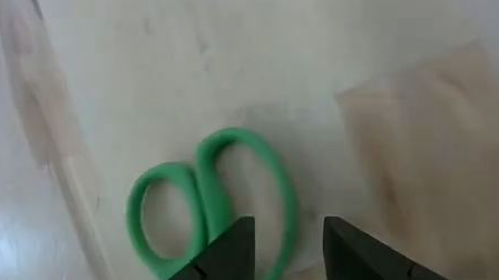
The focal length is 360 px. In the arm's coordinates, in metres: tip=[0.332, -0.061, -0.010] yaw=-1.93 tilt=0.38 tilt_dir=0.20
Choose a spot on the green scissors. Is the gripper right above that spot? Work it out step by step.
Green scissors: pixel (199, 185)
Going straight down, the gripper lands at: (293, 227)
Offset right in the image ≈ -0.030 m
Offset up in the image ≈ 0.014 m
Image right, in the arm's axes = (cos(yaw), sin(yaw)) = (cos(-1.93), sin(-1.93)) = (-0.352, -0.936)
Image up, in the arm's axes = (-sin(yaw), cos(yaw)) = (0.936, -0.352)
Move = offset right × image right + offset up × image up = -0.030 × (-0.352, -0.936) + 0.014 × (0.936, -0.352) = (0.024, 0.023) m
Goal = tip + move = (0.332, -0.061) + (0.024, 0.023) = (0.356, -0.038) m
Length of the move = √(0.024² + 0.023²) = 0.033 m
Lined up (within 0.02 m)? 0.033 ≥ 0.02, so no
